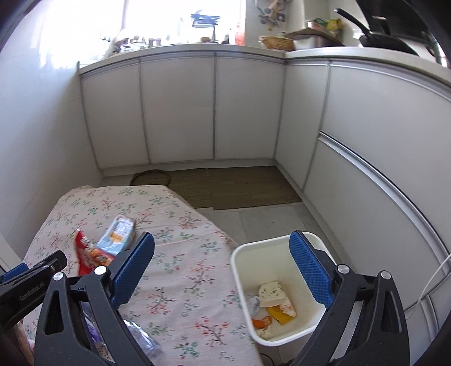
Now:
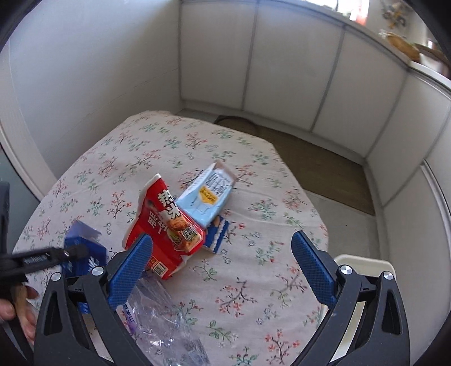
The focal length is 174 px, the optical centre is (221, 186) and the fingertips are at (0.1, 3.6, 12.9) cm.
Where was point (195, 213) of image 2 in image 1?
[109, 249]
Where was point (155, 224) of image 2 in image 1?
[88, 264]
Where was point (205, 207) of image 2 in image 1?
[116, 244]
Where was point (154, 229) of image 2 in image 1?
[89, 266]
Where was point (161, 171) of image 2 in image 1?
[89, 232]
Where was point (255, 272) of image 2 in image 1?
[167, 279]
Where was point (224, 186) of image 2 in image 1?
[127, 228]
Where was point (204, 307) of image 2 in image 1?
[140, 314]
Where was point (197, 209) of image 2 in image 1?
[110, 247]
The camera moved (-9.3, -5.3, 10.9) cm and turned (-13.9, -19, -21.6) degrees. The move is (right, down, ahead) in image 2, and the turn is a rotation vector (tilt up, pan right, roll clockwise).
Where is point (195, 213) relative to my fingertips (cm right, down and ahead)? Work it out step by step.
In image 1: (109, 249)
Lens distortion: too large to triangulate
Depth: about 21.3 cm
Right of the camera: about -3.3 cm
Down from the camera: about 3.4 cm
Offset = (right, down, depth) - fingertips = (-3.3, 3.4, 21.3) - (0.1, 3.6, 12.9) = (-3.4, -0.2, 8.4) cm
Would the fingertips close on that exact spot? no
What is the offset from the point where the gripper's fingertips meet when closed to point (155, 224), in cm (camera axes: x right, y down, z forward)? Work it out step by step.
In image 1: (88, 264)
Lens distortion: too large to triangulate
Depth: about 19.6 cm
Right of the camera: about -8.0 cm
Down from the camera: about 4.7 cm
Offset = (right, down, depth) - fingertips = (-8.0, 4.7, 19.6) - (0.1, 3.6, 12.9) = (-8.1, 1.1, 6.7) cm
Would the fingertips close on that exact spot? no
